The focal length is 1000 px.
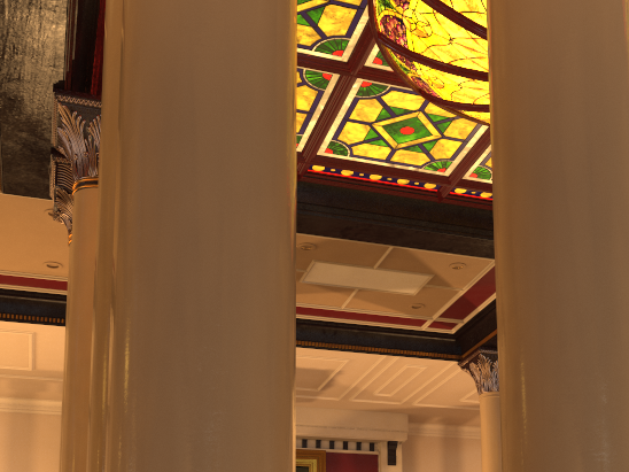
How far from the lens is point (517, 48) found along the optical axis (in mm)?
2410

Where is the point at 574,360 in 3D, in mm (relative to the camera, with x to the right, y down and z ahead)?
(539, 245, 2047)

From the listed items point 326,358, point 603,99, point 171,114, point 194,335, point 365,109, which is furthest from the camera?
point 326,358

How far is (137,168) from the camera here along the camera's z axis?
79.4 inches

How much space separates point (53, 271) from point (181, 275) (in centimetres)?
916

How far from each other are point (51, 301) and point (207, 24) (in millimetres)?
9606

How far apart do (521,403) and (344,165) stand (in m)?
6.49

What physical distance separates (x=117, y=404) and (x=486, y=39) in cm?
476

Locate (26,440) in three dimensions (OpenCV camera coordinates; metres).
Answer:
(-4.24, 3.02, 15.24)

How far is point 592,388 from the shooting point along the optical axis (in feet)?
6.60

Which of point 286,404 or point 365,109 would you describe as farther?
point 365,109

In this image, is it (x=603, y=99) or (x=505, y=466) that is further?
(x=603, y=99)

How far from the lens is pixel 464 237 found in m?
9.09

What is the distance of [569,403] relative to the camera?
2010 millimetres

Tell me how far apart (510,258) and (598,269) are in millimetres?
207

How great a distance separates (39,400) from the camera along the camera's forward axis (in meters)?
15.5

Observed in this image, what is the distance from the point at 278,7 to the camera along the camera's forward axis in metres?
2.20

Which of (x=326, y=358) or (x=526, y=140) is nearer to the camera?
(x=526, y=140)

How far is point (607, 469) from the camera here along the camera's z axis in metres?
1.94

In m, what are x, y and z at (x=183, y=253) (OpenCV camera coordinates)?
(-0.24, 0.04, 1.90)

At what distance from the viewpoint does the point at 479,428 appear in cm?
1716

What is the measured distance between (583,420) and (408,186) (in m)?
6.94

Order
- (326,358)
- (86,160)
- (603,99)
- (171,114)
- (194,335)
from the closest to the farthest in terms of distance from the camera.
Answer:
1. (194,335)
2. (171,114)
3. (603,99)
4. (86,160)
5. (326,358)
